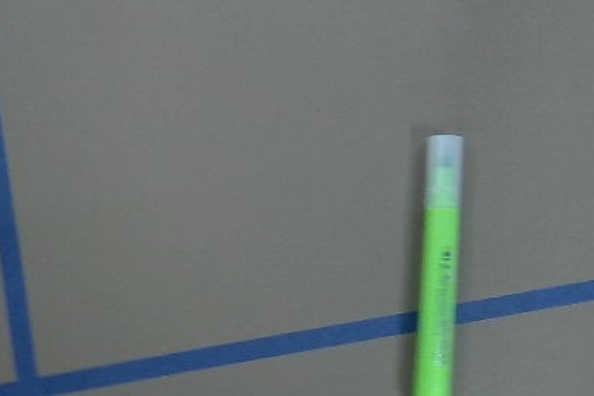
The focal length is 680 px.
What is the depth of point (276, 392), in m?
0.33
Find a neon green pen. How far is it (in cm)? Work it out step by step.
Pixel: (445, 147)
Edge pixels: (422, 274), (457, 276)
Span in pixels = √((457 − 422)² + (276 − 274)²) = 35 px
Physical span ≈ 1.7 cm
Distance = focal length × physical span ÷ span in pixels = 680 × 1.7 ÷ 35 = 33.0 cm
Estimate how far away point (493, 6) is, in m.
0.34
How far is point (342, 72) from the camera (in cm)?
33.5
